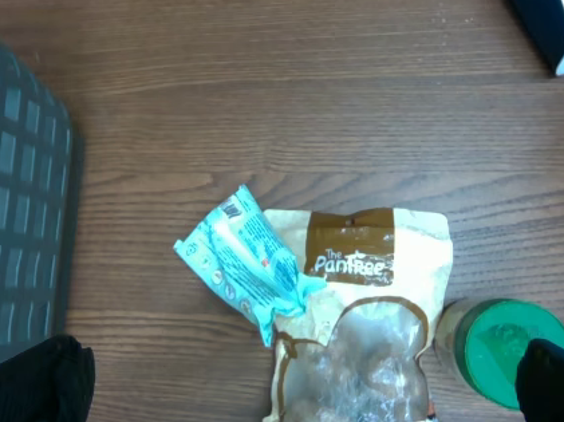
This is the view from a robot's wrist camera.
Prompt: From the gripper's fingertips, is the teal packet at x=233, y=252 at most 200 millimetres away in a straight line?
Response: no

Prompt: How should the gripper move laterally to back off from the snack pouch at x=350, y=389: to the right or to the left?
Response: left

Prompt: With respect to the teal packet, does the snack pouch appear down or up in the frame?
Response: down

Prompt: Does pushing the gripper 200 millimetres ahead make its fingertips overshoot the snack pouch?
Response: yes

